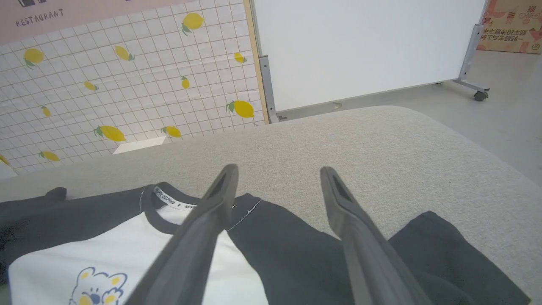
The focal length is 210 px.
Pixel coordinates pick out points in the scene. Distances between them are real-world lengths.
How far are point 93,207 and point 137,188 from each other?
55 millimetres

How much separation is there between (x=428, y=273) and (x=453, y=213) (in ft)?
0.297

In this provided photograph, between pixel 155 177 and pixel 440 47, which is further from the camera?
pixel 440 47

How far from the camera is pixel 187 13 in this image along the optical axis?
71.4 cm

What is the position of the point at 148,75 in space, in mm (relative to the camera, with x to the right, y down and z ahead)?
(-478, -298, 809)

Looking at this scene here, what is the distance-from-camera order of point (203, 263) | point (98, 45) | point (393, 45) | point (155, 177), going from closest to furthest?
1. point (203, 263)
2. point (155, 177)
3. point (98, 45)
4. point (393, 45)

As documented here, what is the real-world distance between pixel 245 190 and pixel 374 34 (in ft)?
3.495

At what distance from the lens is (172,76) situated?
824 mm

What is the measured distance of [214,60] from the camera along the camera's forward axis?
31.90 inches

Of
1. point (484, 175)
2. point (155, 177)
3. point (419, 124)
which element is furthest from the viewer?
point (419, 124)

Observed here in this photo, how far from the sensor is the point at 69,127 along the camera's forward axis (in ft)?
2.893

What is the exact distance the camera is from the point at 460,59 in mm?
1094

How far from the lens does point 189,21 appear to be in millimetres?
729

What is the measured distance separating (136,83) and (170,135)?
255mm

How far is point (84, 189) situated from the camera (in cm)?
34.0

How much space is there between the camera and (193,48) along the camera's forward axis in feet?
2.553

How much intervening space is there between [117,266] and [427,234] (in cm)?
31.4

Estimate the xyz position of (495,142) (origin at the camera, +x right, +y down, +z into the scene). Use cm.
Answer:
(88.2, -3.8, 78.4)

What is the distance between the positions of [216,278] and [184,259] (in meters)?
0.151

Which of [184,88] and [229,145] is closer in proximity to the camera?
[229,145]

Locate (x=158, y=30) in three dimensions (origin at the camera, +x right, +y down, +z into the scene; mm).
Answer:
(-398, -432, 731)

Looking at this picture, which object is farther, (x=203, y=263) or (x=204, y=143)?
(x=204, y=143)

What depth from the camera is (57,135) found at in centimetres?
89.2
